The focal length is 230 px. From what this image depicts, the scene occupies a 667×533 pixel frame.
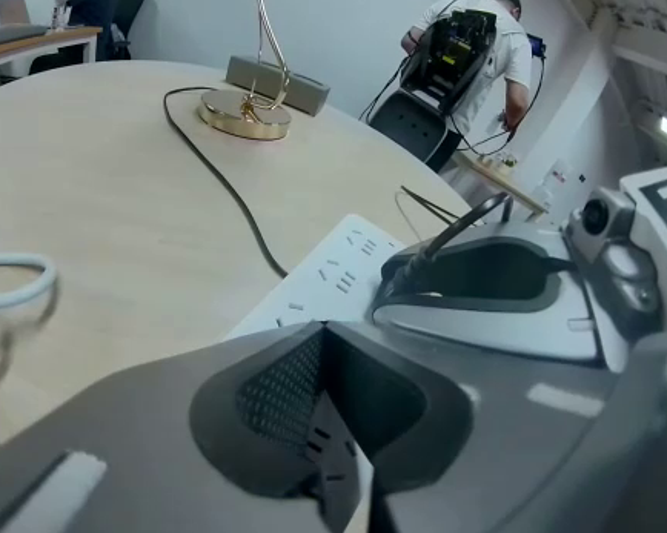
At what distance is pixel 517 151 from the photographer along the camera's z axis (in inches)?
74.30

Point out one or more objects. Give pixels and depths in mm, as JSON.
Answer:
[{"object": "strip", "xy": [335, 260], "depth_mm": 150}, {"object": "grey box", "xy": [271, 83], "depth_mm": 400}]

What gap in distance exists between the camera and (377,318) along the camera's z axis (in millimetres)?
122

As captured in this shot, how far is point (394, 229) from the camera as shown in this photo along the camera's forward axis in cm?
27.4

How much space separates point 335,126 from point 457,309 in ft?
1.652

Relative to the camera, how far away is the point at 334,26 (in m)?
1.014

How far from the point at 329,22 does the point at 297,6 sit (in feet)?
0.791

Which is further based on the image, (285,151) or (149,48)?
(149,48)

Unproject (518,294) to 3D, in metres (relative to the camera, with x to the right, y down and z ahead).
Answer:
(0.106, 0.021, 0.117)

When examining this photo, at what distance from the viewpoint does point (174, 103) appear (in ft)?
0.832

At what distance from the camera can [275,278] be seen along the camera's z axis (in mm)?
163

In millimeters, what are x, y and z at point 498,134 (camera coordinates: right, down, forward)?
(1741, -1277, 1836)

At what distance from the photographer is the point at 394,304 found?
11.6 centimetres

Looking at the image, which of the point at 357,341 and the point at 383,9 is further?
the point at 383,9

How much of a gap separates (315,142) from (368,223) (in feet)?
0.811

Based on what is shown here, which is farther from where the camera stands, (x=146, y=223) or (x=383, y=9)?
(x=383, y=9)

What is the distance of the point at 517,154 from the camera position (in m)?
1.896

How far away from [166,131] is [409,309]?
12.22 inches
